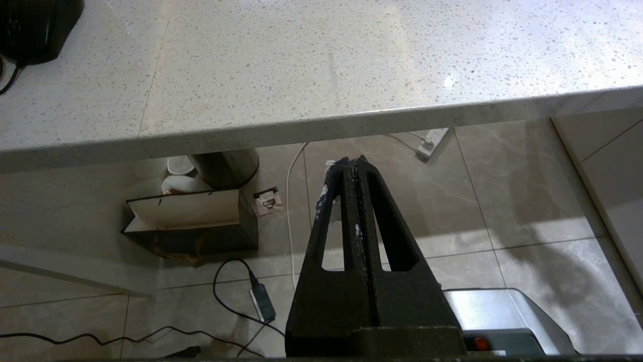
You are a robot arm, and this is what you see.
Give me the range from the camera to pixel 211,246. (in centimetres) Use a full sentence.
From where the picture was taken, pixel 211,246 is about 101.2 centimeters away.
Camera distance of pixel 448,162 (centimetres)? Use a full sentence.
The estimated depth of pixel 448,162 from the camera is 123.0 centimeters.
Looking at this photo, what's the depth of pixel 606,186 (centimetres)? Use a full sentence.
The camera depth at pixel 606,186 is 101.8 centimeters.
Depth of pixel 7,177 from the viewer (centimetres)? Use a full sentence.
The depth of pixel 7,177 is 60.2 centimeters.
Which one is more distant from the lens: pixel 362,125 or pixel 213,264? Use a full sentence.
Between pixel 362,125 and pixel 213,264, the object deeper in the scene is pixel 213,264.
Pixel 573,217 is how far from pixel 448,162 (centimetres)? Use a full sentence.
The 3D distance between pixel 448,162 and pixel 573,217 comes to 46.3 centimeters.
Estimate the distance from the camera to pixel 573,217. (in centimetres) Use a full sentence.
Pixel 573,217 appears at a camera distance of 111.9 centimeters.
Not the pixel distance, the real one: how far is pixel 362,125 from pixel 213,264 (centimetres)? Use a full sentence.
As the crow flies, pixel 362,125 to pixel 213,264 is 92.0 centimeters.
